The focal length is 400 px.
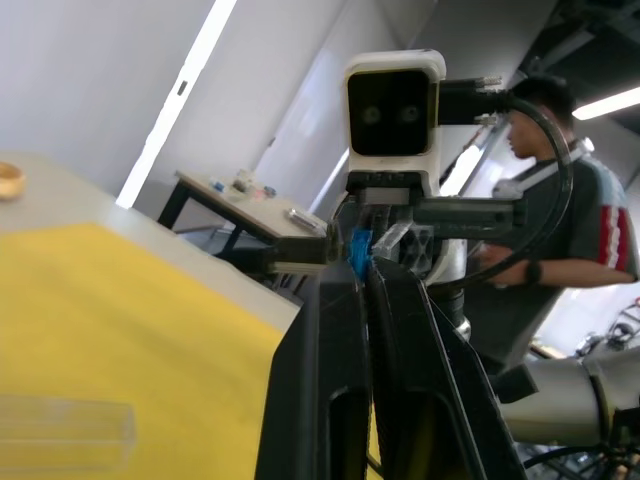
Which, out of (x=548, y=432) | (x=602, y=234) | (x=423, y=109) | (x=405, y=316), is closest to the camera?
(x=405, y=316)

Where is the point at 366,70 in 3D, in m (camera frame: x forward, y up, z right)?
(0.172, 0.073, 0.021)

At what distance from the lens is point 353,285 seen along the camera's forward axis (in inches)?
2.99

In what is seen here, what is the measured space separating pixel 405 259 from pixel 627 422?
0.823 feet

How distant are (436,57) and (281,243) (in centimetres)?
11.3

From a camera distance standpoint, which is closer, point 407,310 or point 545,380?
point 407,310

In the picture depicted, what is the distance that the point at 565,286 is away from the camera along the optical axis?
0.991 m

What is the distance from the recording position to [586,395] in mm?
302

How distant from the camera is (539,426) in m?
0.303

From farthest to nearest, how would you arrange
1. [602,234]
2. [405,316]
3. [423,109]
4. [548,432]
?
1. [602,234]
2. [548,432]
3. [423,109]
4. [405,316]

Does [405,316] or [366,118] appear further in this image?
[366,118]

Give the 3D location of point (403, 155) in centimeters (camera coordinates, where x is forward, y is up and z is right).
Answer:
(18.6, 3.9, 4.0)

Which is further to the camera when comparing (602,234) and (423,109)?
(602,234)

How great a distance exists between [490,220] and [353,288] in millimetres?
116

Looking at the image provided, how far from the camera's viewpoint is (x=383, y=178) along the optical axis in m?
0.184

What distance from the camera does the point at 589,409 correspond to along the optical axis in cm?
29.8

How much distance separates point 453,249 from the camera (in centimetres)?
20.3

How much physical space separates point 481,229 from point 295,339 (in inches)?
5.03

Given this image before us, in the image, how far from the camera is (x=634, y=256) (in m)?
0.963

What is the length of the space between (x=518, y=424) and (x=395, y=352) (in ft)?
1.018

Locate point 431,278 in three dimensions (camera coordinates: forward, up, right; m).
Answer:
(0.199, -0.020, 0.057)

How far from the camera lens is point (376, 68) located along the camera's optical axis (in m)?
0.171

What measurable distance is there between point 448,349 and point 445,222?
0.114m
